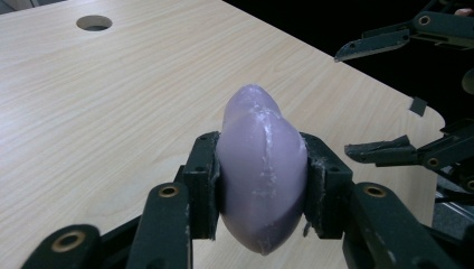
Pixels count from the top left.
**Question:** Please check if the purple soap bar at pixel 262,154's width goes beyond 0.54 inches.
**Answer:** Yes.

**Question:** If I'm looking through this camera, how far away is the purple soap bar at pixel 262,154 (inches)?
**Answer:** 2.9 inches or so.

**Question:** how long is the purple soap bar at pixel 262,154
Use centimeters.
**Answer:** It measures roughly 6.4 centimeters.

